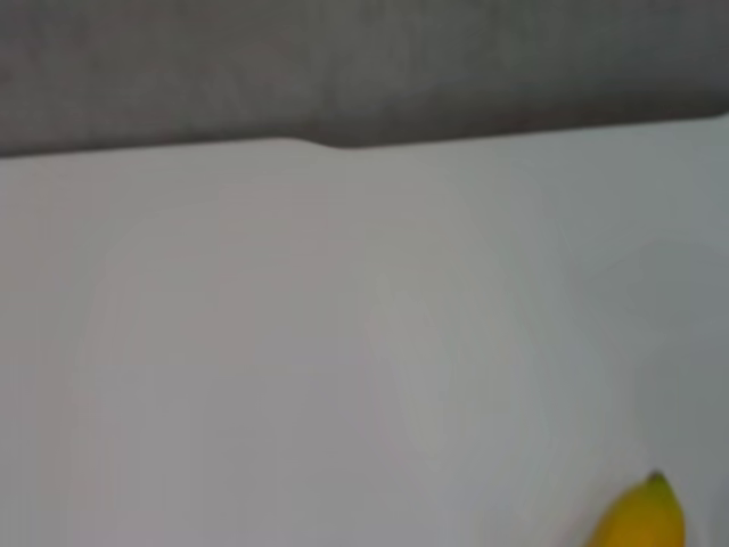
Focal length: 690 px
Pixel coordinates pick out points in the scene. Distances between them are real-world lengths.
range the spot at (463,296) to the spot at (178,286) ... 166 millimetres
the spot at (352,286) or the spot at (332,37) in front ... the spot at (352,286)
camera-to-spot at (157,340) distance ... 378 millimetres
estimated depth of the spot at (657,24) ... 533 millimetres
